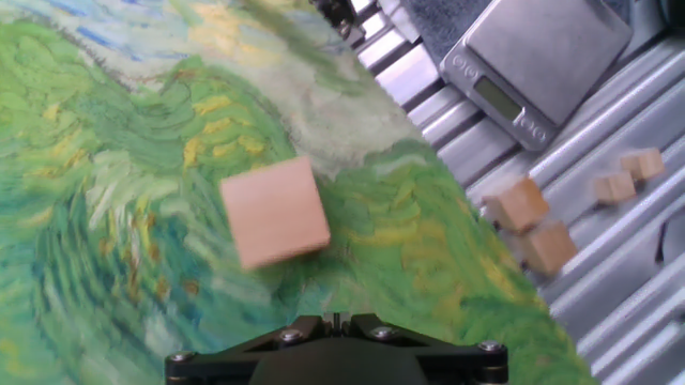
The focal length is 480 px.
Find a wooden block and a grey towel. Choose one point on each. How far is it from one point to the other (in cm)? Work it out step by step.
Wooden block: pixel (272, 201), depth ≈ 31.5 cm
Grey towel: pixel (443, 17), depth ≈ 38.2 cm
Gap across the image ≈ 19.0 cm
Depth gap = 38.2 - 31.5 = 6.7 cm
Total distance = √(gap across the image² + depth gap²) = √(19.0² + 6.7²) = 20.1 cm
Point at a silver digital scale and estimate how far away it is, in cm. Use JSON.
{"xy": [533, 54], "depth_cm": 37.5}
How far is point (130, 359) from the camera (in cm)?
36.1
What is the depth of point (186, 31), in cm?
36.8
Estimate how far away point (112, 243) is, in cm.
36.1
